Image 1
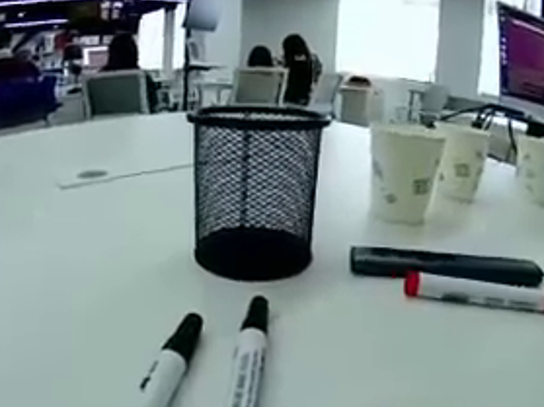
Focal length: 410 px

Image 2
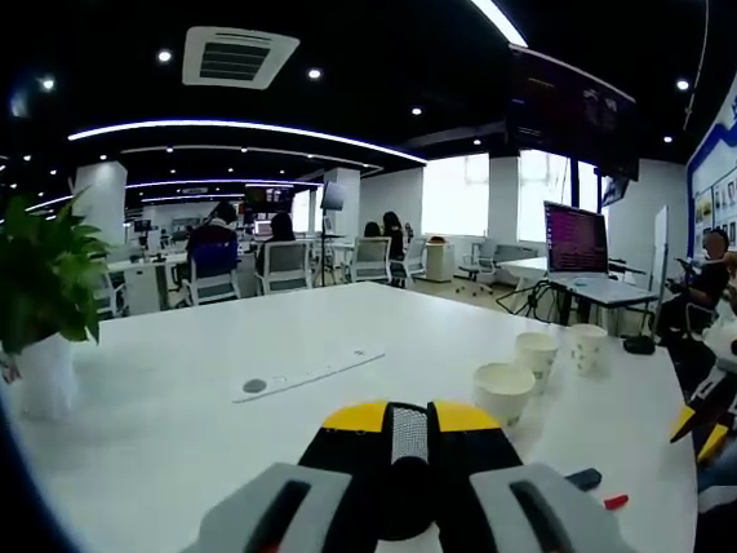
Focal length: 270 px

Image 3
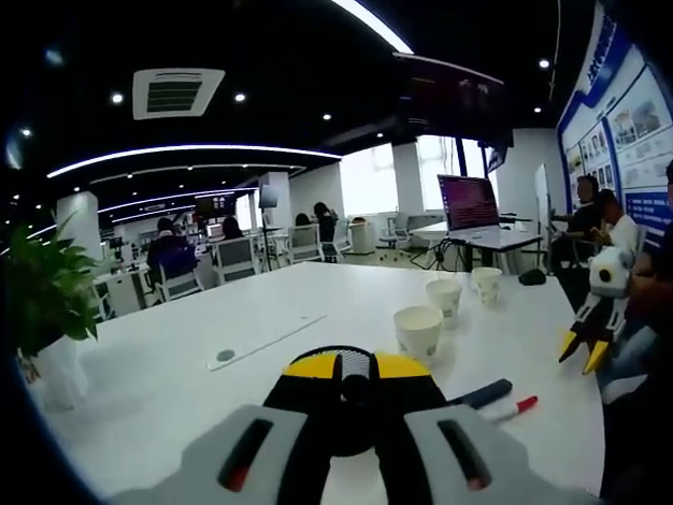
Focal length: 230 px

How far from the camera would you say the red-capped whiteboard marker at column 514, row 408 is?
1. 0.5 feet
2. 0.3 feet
1
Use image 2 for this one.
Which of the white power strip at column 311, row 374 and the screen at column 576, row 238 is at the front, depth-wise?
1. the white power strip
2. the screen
1
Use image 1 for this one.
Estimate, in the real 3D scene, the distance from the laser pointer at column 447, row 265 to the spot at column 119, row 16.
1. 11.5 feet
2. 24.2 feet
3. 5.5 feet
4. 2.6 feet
1
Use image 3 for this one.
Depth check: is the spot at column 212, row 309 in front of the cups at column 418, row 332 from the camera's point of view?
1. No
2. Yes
1
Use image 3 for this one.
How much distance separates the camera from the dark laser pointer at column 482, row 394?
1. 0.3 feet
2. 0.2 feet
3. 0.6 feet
3
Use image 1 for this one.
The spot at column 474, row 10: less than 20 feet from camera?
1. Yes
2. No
1
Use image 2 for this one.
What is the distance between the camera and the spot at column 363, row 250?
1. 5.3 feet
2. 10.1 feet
2
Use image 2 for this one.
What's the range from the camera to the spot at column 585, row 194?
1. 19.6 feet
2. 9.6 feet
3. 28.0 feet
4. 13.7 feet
2
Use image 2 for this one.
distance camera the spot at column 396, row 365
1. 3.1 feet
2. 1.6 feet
2
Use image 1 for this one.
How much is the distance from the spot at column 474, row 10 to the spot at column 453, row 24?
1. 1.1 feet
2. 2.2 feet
1
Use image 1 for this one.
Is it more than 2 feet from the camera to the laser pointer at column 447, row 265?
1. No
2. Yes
1
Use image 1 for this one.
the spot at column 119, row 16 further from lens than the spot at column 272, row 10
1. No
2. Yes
1
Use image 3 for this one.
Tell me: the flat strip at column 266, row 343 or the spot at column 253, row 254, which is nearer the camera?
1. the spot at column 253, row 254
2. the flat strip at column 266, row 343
2
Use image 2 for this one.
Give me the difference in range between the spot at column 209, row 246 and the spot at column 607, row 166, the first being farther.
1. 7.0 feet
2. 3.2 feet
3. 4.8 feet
3
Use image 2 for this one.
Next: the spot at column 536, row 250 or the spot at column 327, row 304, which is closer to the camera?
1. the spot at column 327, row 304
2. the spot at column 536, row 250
1
